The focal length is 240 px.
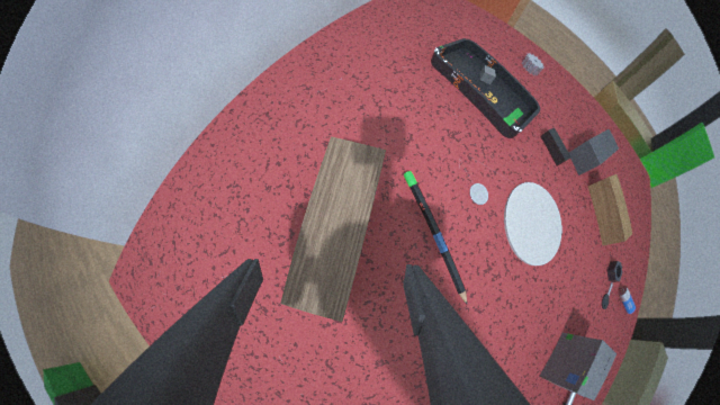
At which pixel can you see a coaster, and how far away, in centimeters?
[532, 224], 23.0 centimeters

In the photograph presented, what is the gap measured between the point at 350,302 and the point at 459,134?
0.221 m

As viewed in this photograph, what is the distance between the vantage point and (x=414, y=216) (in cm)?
23.0

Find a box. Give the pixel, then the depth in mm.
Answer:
(569, 358), 158 mm

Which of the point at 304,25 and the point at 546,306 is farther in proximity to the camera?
the point at 304,25

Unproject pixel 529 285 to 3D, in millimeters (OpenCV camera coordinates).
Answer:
(196, 96, 215)

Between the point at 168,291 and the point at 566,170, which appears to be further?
the point at 566,170

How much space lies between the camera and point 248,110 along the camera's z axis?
0.254 meters

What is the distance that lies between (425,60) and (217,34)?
31.7 centimetres

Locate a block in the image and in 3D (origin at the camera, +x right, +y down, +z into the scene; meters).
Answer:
(333, 230), at (-0.018, 0.019, 0.158)

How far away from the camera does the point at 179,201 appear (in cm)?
22.0

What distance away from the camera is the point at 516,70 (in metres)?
0.308

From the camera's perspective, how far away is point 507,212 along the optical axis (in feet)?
0.762

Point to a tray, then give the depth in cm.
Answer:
(496, 91), 28.2 cm

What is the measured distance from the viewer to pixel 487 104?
253mm

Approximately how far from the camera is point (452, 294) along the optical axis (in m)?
0.211

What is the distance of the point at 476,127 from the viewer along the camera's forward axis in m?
0.264

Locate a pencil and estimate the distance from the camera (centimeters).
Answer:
(437,234), 21.7 centimeters

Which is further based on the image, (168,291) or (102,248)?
(102,248)

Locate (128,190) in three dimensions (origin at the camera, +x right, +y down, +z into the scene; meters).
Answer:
(-0.381, -0.019, 0.259)

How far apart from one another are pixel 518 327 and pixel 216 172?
1.259 ft

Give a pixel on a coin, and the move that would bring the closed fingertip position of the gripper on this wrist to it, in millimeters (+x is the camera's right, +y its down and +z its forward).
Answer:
(478, 194), offset (142, -40, 138)

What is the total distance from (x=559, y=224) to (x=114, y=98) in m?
0.600
